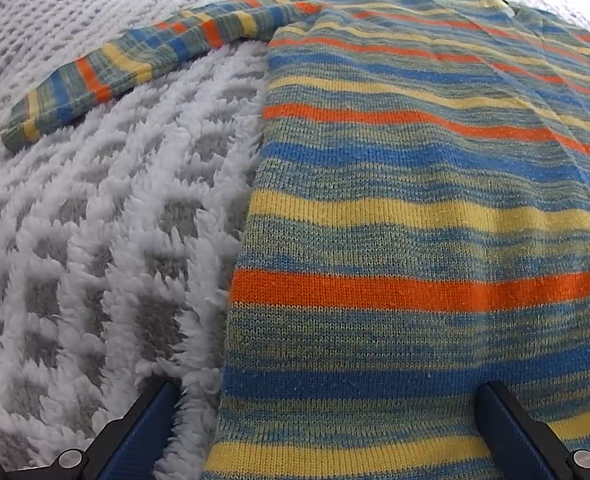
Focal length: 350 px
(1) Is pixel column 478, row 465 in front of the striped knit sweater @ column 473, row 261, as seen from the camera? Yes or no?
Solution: yes
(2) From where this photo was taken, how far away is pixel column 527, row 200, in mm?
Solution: 116 millimetres
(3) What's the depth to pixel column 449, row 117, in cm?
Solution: 15.2 centimetres
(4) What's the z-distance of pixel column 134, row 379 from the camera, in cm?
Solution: 9.5 centimetres
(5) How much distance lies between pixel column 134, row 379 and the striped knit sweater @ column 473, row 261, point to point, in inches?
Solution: 4.5 inches
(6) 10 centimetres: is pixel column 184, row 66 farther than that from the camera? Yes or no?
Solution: yes
